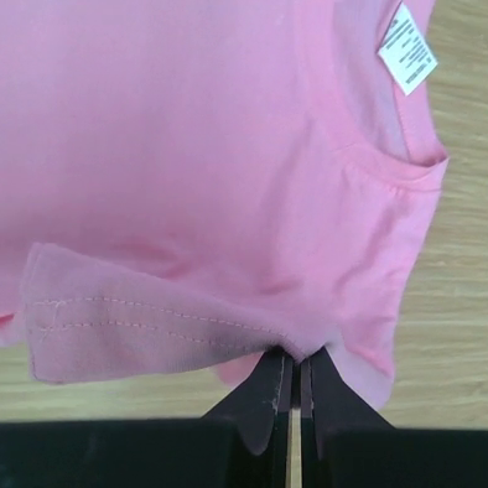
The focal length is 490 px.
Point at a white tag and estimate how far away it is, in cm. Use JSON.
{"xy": [405, 51], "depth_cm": 28.9}
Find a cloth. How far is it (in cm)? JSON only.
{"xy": [160, 183], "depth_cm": 26.4}
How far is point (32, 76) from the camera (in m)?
0.231
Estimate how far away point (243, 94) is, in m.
0.268
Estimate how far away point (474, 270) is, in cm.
35.2
